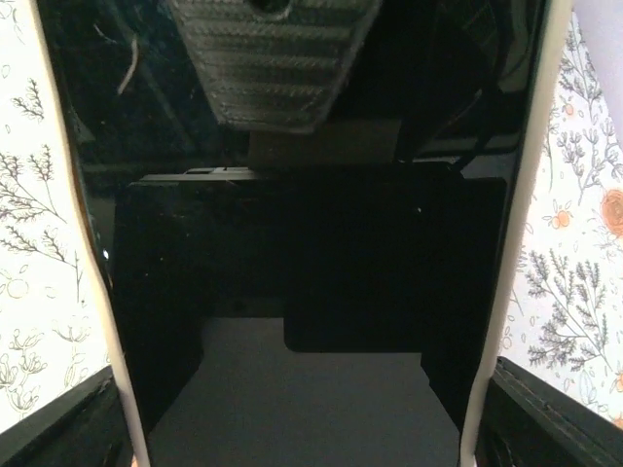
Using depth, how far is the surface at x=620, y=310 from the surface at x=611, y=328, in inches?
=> Around 0.7 in, point to point.
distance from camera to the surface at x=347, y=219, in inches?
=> Depth: 2.9 in.
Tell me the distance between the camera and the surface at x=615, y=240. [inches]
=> Around 13.9 in.
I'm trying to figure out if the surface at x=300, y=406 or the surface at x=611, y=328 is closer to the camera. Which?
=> The surface at x=300, y=406 is in front.
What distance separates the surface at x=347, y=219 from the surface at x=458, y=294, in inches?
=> About 1.0 in.
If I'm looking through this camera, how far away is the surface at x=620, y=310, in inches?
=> Roughly 13.6 in from the viewpoint.
